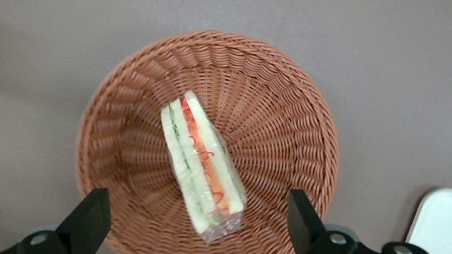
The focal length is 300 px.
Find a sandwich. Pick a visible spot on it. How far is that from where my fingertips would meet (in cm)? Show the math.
Where the fingertips would meet: pixel (201, 194), depth ≈ 16.3 cm
Sandwich: pixel (200, 167), depth ≈ 29.1 cm
Forward = object depth − fingertip depth = 29.1 − 16.3 = 12.8 cm
Right of the fingertips ≈ -1.0 cm
Down from the fingertips ≈ 1.5 cm
Distance = √(forward² + right² + down²) = √(12.8² + (-1.0)² + 1.5²) = 12.9 cm
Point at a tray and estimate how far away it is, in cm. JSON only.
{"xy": [447, 230], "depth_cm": 41.6}
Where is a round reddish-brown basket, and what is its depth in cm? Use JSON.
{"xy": [291, 108], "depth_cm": 36.9}
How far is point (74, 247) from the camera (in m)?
0.11
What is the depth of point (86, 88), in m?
0.38
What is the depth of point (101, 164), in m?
0.35
